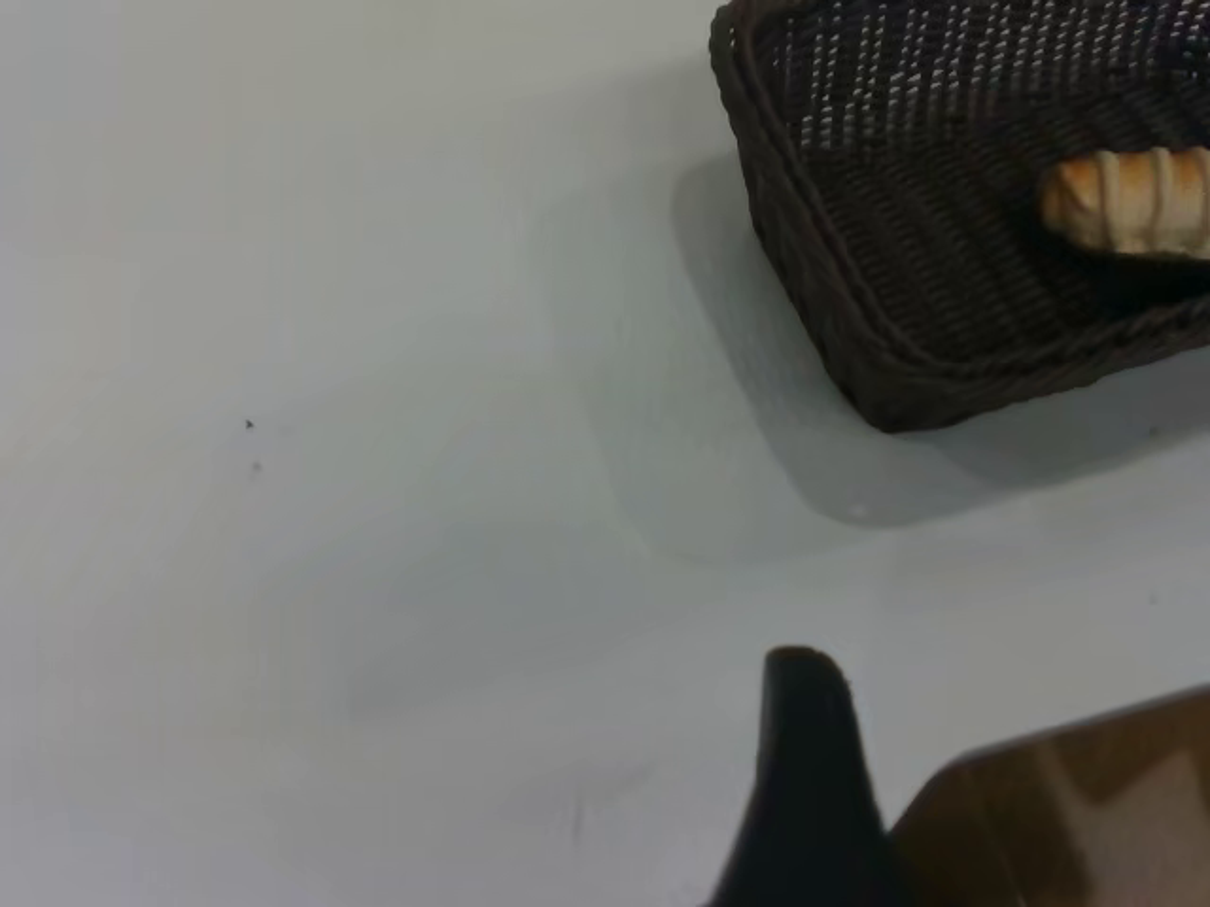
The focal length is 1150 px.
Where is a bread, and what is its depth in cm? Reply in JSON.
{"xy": [1135, 199], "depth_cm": 44.7}
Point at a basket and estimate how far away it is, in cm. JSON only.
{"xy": [889, 282], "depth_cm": 49.3}
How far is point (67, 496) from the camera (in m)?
0.468
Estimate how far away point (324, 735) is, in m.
0.424
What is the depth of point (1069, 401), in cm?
48.4
